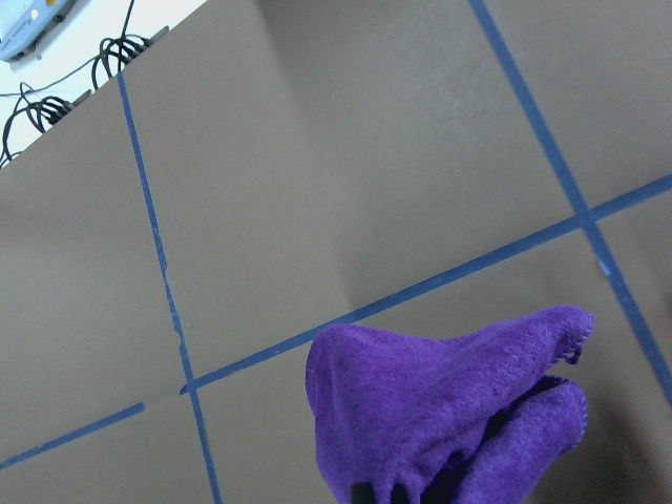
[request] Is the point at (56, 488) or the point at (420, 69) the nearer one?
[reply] The point at (420, 69).
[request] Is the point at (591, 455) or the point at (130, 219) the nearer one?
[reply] The point at (591, 455).
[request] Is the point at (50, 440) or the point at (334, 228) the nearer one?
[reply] The point at (334, 228).
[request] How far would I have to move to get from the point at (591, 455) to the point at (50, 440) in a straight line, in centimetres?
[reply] Approximately 59.1cm.
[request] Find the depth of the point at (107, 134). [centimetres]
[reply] Approximately 60.4cm.
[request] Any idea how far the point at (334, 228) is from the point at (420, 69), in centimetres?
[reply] Approximately 16.0cm.
